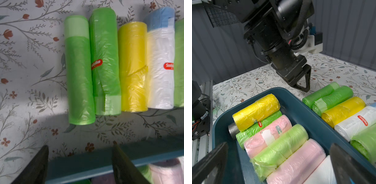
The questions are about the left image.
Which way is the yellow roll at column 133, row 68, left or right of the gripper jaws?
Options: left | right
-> right
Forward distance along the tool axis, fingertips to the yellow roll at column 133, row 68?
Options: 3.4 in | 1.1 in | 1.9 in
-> 3.4 in
